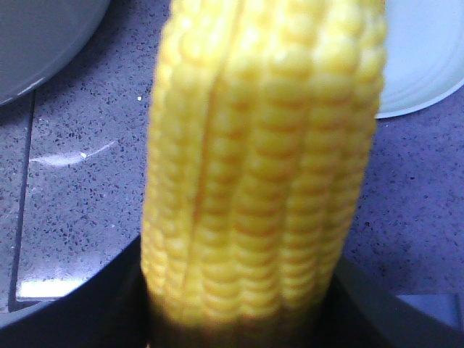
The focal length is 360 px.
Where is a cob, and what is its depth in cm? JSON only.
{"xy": [268, 88], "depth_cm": 6.2}
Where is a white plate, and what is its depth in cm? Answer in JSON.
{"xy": [424, 69], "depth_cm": 25.2}
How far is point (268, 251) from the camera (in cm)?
7.4
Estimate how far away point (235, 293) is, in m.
0.078
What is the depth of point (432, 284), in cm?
22.5
